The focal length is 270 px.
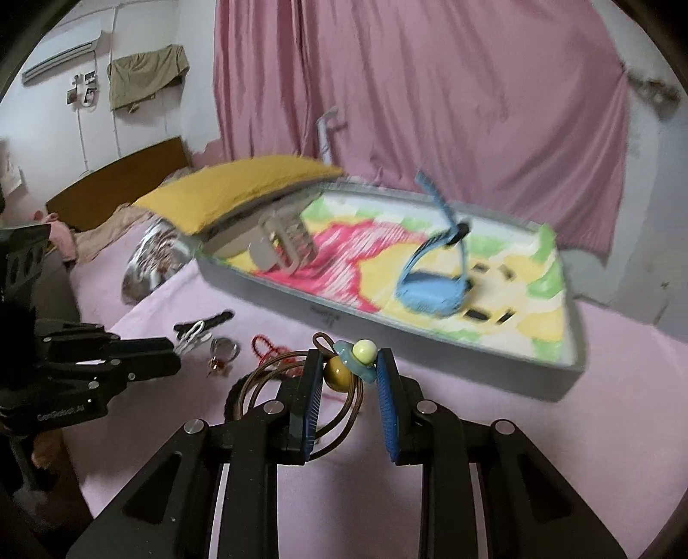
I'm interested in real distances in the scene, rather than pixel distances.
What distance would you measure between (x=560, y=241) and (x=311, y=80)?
1.522 metres

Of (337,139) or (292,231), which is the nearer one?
(292,231)

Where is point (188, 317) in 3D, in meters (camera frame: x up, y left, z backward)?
(-0.026, 0.149, -0.217)

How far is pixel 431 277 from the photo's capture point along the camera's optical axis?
8.21 inches

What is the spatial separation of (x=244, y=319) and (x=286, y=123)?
1.552m

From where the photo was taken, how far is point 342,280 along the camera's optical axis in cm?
24.3

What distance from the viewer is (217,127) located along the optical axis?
5.462ft

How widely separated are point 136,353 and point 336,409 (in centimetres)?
13.6

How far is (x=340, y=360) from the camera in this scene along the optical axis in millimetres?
121

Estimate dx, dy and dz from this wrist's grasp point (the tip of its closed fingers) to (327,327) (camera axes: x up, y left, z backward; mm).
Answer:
(10, 14, -57)

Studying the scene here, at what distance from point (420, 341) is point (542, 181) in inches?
47.60

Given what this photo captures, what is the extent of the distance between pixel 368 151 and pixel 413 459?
56.31 inches

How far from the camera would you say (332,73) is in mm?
1054

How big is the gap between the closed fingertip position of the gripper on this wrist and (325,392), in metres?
0.042

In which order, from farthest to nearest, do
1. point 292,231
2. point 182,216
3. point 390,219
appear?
point 182,216 > point 390,219 > point 292,231

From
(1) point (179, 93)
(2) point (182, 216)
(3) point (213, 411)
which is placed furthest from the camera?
(1) point (179, 93)

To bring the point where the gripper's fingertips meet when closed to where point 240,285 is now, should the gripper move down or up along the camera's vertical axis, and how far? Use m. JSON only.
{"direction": "up", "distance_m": 0.040}

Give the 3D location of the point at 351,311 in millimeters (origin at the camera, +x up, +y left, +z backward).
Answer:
(-13, -3, -161)

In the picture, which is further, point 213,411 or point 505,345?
point 505,345

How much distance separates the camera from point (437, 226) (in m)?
0.335

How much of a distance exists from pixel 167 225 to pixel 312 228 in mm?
506

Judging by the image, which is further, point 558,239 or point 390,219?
point 558,239

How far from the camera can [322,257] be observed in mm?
280

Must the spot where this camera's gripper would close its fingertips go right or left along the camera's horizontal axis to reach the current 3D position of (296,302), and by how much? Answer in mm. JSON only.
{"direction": "left", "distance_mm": 35}

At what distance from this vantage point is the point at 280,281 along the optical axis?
0.795 ft

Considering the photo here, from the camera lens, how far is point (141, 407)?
0.140 metres

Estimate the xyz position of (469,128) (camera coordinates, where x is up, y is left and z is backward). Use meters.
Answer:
(0.726, -0.556, -0.933)
